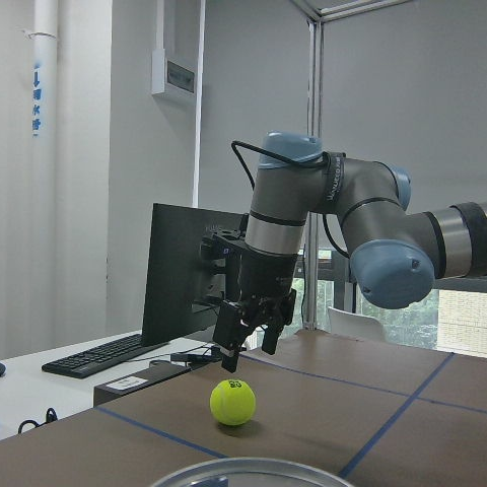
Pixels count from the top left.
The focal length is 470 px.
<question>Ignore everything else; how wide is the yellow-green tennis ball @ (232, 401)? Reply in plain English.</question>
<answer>Looks like 6.6 cm.</answer>
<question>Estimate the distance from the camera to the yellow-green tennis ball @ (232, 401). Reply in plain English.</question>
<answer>Maybe 68.4 cm.</answer>
